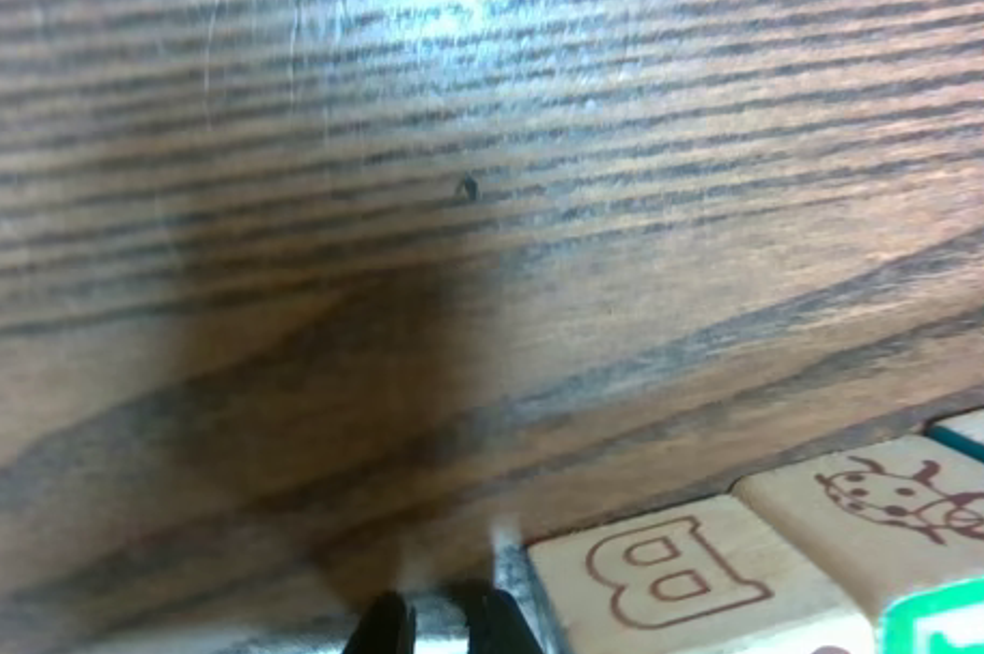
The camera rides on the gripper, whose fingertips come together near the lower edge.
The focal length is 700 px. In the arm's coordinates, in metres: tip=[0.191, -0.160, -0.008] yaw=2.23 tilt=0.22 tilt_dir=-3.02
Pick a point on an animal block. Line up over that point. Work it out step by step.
Animal block: at (894, 500)
Going straight down, the gripper lands at: (423, 613)
Offset right in the image ≈ 0.056 m
Offset up in the image ≈ 0.022 m
Image right, in the arm's axes = (cos(yaw), sin(yaw)) = (cos(2.23), sin(2.23)) = (-0.612, 0.790)
Image up, in the arm's axes = (-sin(yaw), cos(yaw)) = (-0.790, -0.612)
Move = offset right × image right + offset up × image up = 0.056 × (-0.612, 0.790) + 0.022 × (-0.790, -0.612) = (-0.052, 0.031) m
Target = tip + move = (0.191, -0.160) + (-0.052, 0.031) = (0.139, -0.129) m
Distance to move = √((-0.052)² + 0.031²) = 0.061 m
Already lined up (within 0.02 m)? 0.061 ≥ 0.02, so no
